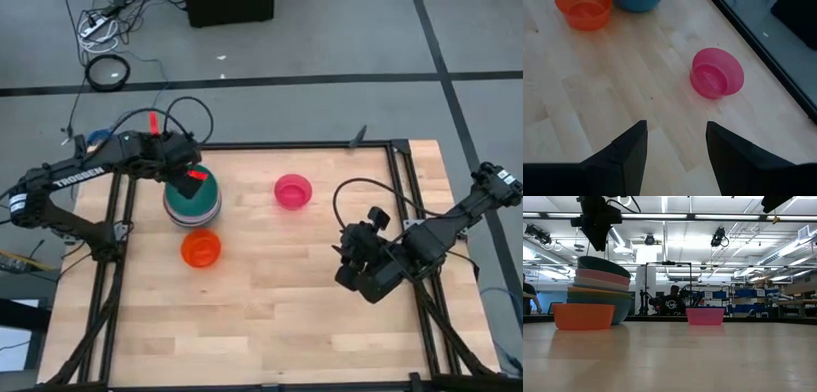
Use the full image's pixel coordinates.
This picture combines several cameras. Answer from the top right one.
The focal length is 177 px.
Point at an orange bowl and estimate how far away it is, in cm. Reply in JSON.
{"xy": [583, 13], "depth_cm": 42.8}
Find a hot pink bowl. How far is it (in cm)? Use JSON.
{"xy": [717, 73], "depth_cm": 42.8}
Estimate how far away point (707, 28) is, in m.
0.49
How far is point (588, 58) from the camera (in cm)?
38.2
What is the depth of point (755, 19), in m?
1.76
